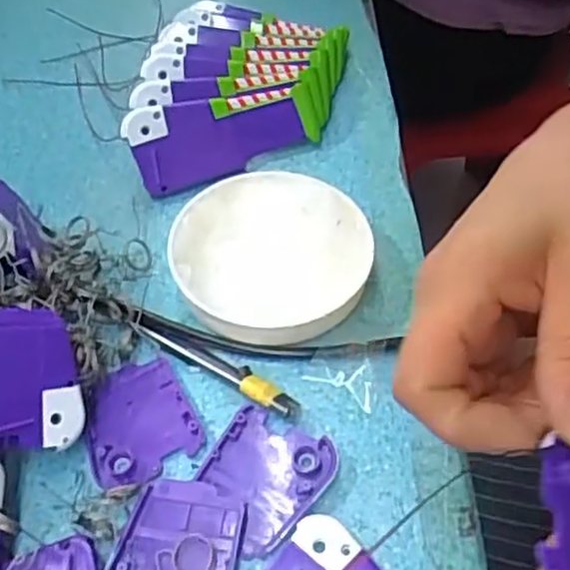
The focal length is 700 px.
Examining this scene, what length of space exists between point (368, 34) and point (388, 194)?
175 millimetres

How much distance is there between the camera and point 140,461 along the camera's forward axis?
12.96 inches

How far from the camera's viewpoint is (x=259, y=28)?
1.598 feet

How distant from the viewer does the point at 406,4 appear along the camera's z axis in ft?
2.432

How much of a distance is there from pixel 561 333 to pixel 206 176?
0.267 m

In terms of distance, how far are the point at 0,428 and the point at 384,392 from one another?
0.177 meters

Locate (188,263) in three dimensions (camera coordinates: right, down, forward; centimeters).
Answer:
(-5.2, -1.2, 37.4)

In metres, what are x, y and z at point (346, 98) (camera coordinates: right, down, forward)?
(0.044, -0.132, 0.489)

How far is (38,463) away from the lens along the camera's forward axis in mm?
332

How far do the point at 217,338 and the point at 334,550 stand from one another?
0.117 meters

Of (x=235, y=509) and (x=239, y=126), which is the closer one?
(x=235, y=509)

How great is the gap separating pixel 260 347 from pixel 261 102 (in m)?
0.168

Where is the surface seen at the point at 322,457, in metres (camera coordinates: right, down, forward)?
(0.017, 0.079, 0.324)

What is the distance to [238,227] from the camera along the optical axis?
39.0 cm

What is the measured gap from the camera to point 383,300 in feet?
1.242

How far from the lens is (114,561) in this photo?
29.8cm

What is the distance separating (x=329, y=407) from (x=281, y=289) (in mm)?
64

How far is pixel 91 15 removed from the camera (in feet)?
1.758

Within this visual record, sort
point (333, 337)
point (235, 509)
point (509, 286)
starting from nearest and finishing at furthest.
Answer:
1. point (509, 286)
2. point (235, 509)
3. point (333, 337)

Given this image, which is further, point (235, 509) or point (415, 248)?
point (415, 248)

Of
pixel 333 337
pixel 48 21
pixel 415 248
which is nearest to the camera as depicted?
pixel 333 337

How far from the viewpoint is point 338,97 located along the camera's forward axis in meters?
0.488

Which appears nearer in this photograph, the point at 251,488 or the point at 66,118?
the point at 251,488
